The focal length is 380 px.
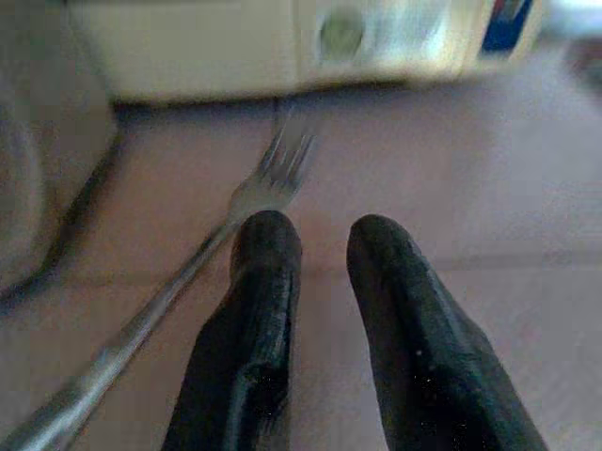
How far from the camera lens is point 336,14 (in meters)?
0.16

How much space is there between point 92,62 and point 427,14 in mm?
145

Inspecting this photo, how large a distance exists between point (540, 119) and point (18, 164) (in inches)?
9.10

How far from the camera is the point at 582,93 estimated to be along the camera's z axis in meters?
0.22

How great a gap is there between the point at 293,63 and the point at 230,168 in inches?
2.27

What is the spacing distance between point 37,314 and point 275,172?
10.4cm

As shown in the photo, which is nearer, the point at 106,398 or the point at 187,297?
the point at 106,398

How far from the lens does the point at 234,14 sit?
16.0cm

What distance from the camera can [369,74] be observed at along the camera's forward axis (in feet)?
0.63

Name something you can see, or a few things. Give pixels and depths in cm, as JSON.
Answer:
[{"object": "fork", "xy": [268, 182], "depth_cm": 16.6}]

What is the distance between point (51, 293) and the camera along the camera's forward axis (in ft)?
0.43

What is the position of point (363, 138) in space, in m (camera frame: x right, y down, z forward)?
(0.029, -0.044, 0.187)

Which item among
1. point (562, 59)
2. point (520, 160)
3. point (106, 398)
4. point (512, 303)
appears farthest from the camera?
point (562, 59)

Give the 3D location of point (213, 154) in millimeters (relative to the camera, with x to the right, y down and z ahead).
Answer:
(-44, -34, 180)

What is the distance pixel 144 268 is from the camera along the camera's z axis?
0.14 m

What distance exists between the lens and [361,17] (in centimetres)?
16.6

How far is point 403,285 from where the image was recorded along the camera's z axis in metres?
0.07
